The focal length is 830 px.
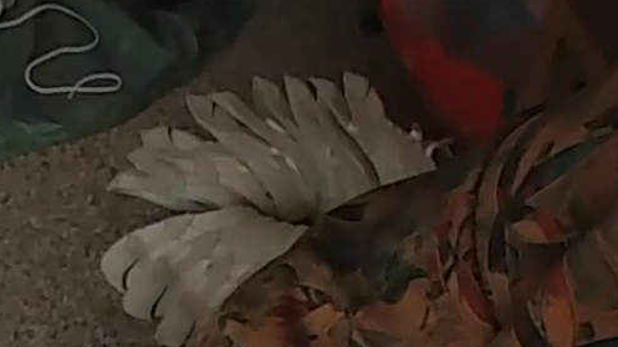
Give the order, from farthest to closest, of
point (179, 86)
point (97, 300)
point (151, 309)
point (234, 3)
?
point (234, 3)
point (179, 86)
point (97, 300)
point (151, 309)

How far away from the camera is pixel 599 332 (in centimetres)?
25.9

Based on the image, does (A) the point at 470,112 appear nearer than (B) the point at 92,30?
Yes

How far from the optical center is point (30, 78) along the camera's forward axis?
4.031ft

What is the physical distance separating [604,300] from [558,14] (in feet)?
2.194

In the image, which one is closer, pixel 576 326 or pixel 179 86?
pixel 576 326

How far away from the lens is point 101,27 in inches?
52.58

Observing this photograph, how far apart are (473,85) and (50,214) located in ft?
1.925

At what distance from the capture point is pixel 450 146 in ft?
3.666

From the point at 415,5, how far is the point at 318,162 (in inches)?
12.49

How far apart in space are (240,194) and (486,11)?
0.479 m

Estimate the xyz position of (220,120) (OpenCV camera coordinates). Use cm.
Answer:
(-10.9, -6.6, 102.2)

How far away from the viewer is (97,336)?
3.214 ft

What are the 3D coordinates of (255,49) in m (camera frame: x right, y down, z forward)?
(-0.093, -0.216, 1.437)

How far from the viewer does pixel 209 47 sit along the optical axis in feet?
4.533

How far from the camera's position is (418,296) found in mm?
309

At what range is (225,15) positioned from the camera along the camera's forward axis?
4.592ft

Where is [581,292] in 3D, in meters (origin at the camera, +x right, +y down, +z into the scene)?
(0.079, 0.035, 0.254)

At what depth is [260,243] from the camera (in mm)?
938

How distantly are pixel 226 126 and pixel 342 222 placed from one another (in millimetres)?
676

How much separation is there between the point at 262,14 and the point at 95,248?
566mm

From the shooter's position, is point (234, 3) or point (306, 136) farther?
point (234, 3)

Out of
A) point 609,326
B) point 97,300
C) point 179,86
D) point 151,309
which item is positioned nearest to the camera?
point 609,326
